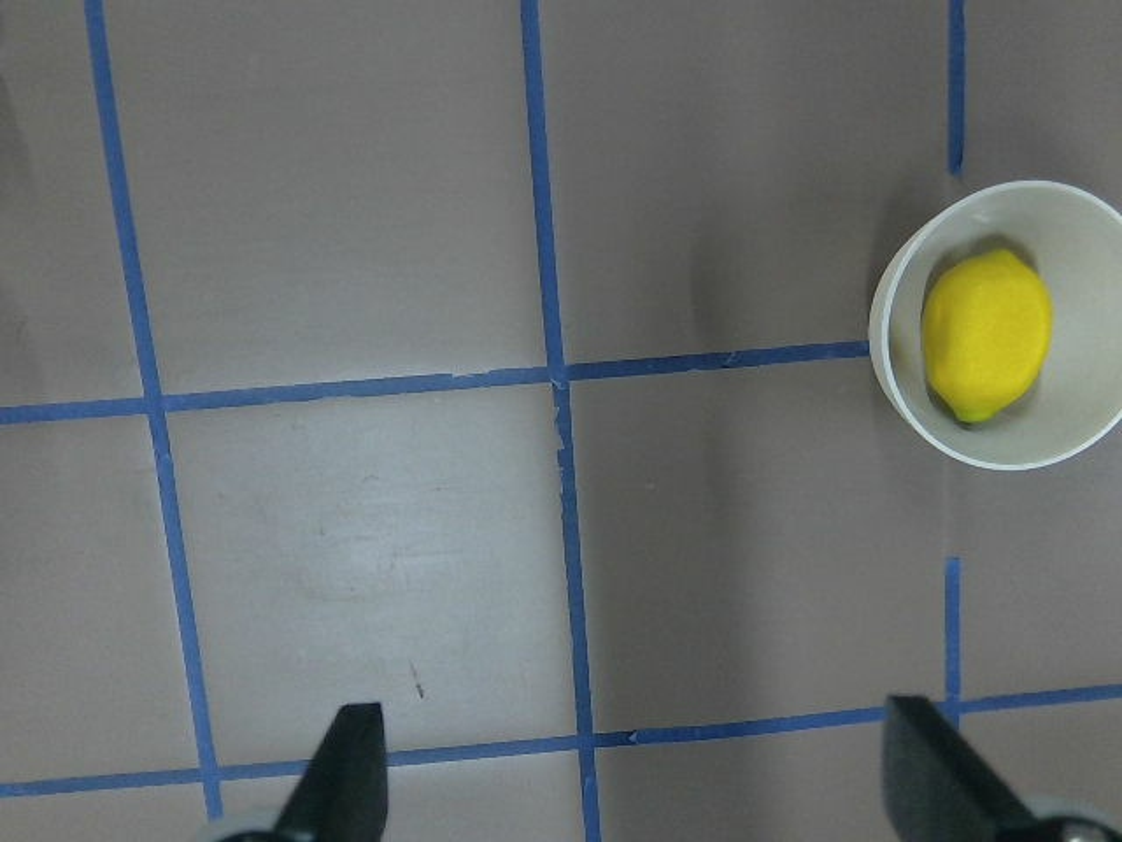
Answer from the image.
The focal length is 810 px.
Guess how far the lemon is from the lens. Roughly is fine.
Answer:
0.44 meters
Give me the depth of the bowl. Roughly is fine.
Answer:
0.49 meters
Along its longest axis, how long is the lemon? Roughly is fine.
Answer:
0.09 meters
